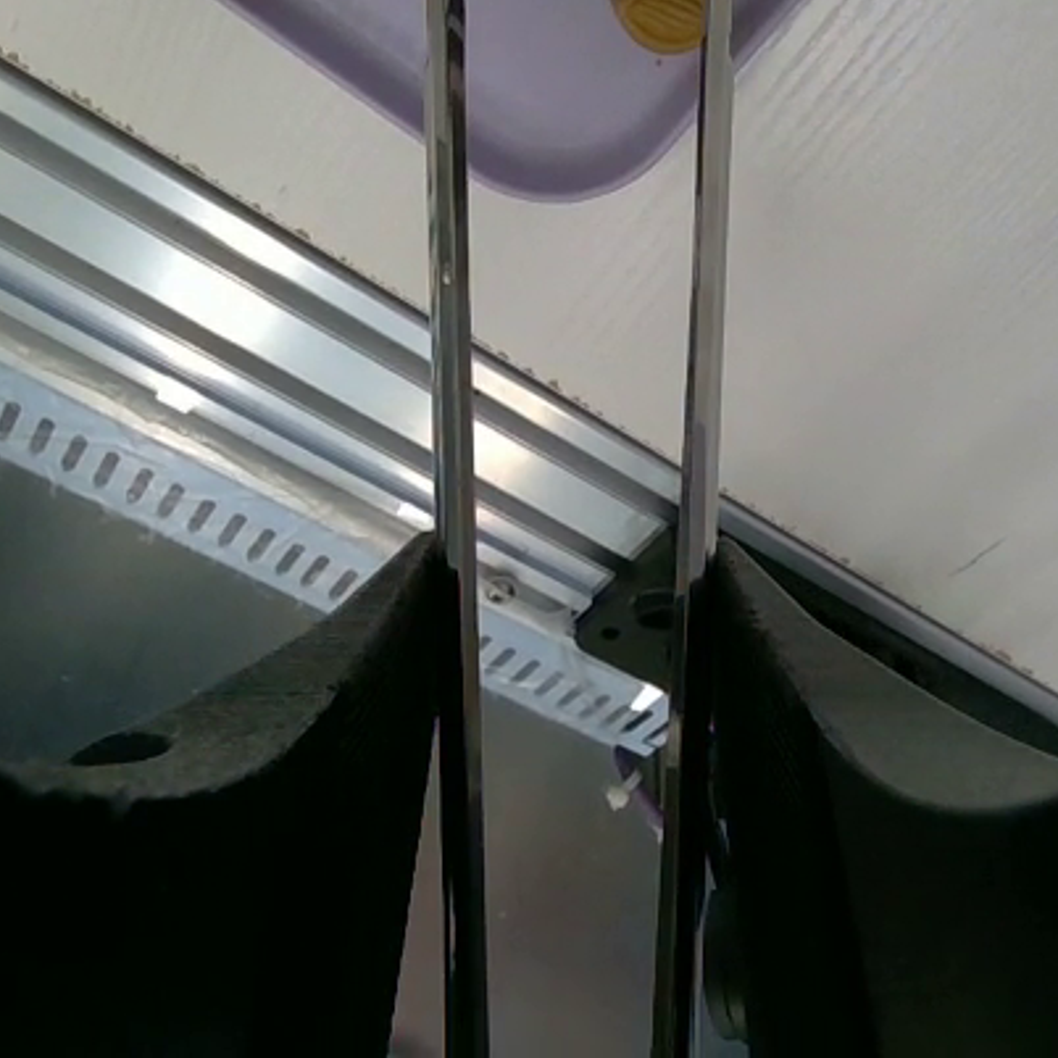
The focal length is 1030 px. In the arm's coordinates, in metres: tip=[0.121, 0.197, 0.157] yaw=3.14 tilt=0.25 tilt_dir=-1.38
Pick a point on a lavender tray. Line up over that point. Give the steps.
Lavender tray: pixel (575, 109)
Spot straight below the gripper: (609, 179)
Error right in the picture ≈ -0.009 m
Error up in the picture ≈ 0.015 m
Picture right, in the arm's axes = (cos(yaw), sin(yaw)) = (cos(3.14), sin(3.14)) = (-1.000, 0.002)
Picture up, in the arm's axes = (-sin(yaw), cos(yaw)) = (-0.002, -1.000)
Move = error right × picture right + error up × picture up = -0.009 × (-1.000, 0.002) + 0.015 × (-0.002, -1.000) = (0.009, -0.015) m
Goal = tip + move = (0.121, 0.197) + (0.009, -0.015) = (0.130, 0.182) m
Length of the move = √(0.009² + (-0.015)²) = 0.017 m
Lined up before moving (within 0.02 m)? 0.017 < 0.02, so yes
